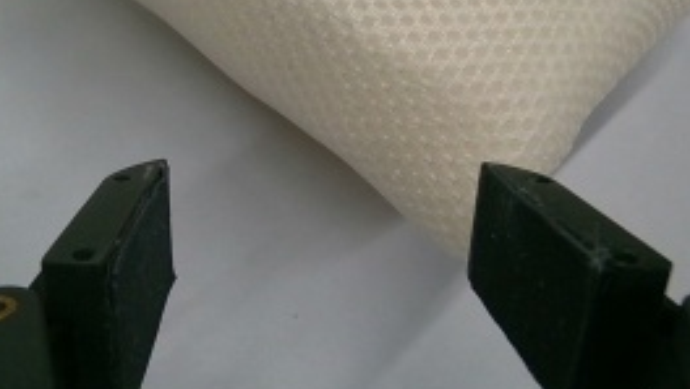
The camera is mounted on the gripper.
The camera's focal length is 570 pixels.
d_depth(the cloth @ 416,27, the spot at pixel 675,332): 8.3 cm
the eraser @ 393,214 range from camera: can't see any eraser
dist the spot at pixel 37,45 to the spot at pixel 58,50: 0.7 cm
